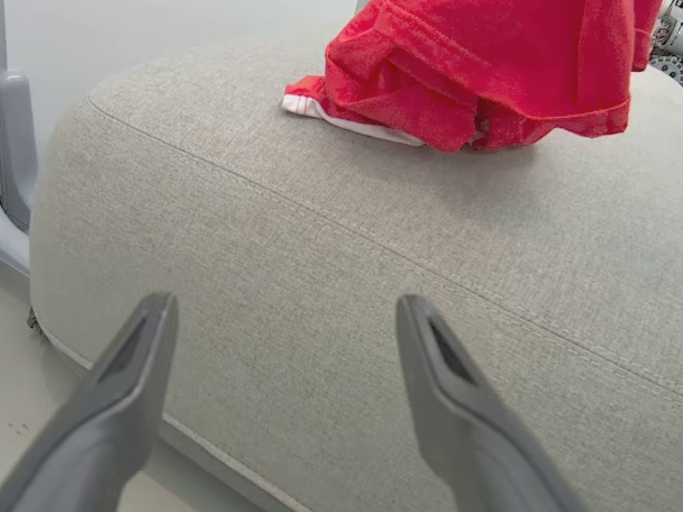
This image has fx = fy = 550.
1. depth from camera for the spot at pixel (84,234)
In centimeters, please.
about 38.7 centimeters
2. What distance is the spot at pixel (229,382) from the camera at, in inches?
about 14.6 inches
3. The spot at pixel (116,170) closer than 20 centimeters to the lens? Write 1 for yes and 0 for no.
0
